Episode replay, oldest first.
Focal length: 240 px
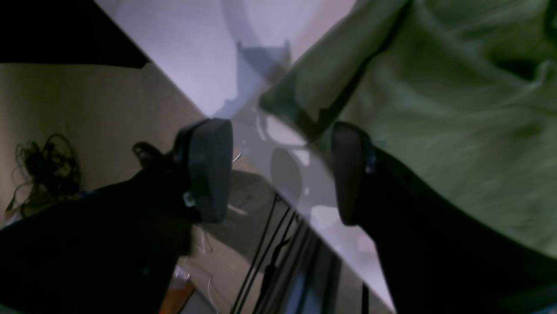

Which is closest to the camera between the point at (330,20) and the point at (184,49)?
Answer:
the point at (330,20)
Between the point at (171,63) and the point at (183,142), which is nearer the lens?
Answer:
the point at (183,142)
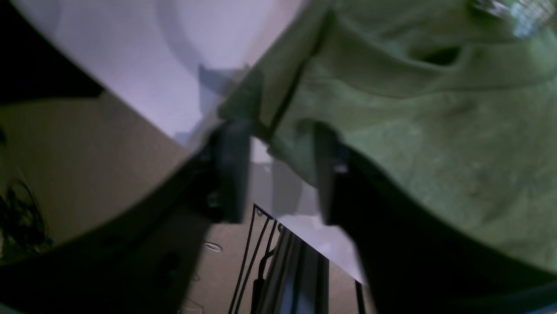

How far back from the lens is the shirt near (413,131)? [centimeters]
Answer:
about 13.6 centimeters
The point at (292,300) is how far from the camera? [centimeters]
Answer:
about 24.0 centimeters
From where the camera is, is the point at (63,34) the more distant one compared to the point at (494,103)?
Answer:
yes
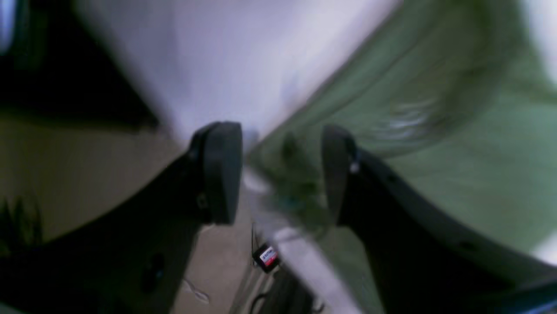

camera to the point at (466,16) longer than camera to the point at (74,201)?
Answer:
no
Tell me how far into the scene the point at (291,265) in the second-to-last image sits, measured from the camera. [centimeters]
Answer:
about 27.5 centimeters
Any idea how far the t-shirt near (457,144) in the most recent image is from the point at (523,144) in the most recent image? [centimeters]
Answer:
about 4.7 centimeters
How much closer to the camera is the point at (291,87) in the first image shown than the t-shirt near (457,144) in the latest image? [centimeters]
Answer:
4.3 centimeters
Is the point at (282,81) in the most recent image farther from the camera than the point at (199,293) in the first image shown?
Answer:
no
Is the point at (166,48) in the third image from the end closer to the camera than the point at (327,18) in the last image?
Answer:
yes
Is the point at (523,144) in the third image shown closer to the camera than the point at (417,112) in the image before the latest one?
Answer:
no
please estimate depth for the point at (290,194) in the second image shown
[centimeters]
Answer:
about 18.4 centimeters
